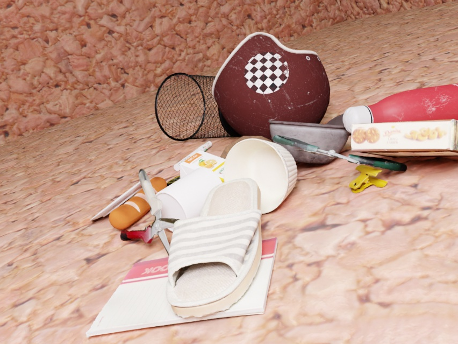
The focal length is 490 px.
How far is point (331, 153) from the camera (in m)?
0.733
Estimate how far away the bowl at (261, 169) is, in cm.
76.6
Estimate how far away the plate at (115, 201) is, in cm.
94.2
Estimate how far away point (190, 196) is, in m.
0.764
